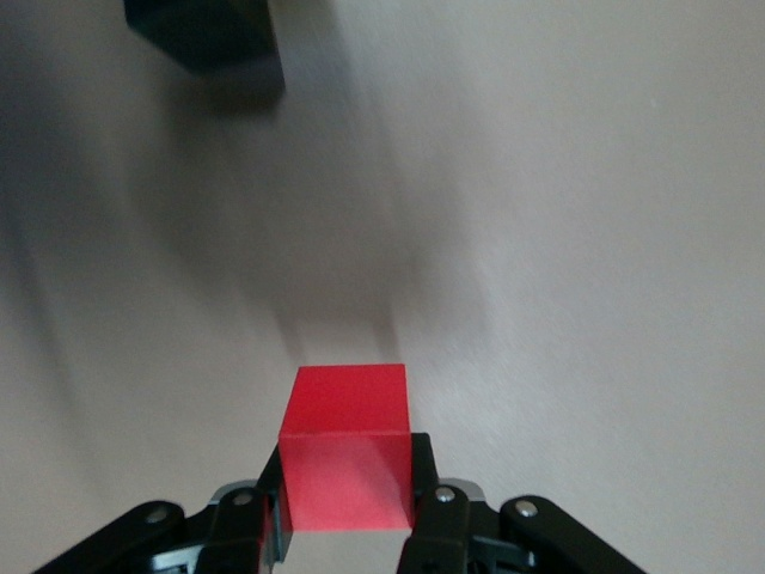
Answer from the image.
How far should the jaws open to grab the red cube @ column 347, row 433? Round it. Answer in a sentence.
The real width of the red cube @ column 347, row 433 is roughly 4 centimetres.
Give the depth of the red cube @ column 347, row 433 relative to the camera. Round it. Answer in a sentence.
The distance from the camera to the red cube @ column 347, row 433 is 13 centimetres.
